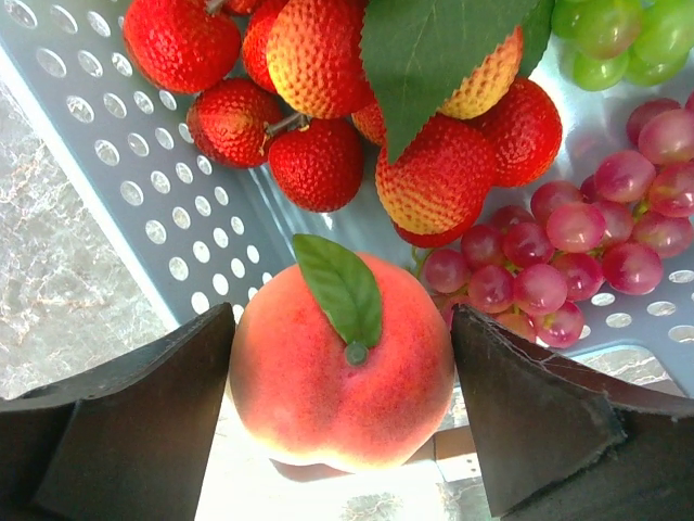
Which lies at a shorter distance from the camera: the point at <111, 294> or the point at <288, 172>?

point at <288, 172>

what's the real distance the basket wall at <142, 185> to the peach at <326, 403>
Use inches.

3.9

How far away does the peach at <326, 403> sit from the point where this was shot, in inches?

4.4

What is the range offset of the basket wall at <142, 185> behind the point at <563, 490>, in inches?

2.9

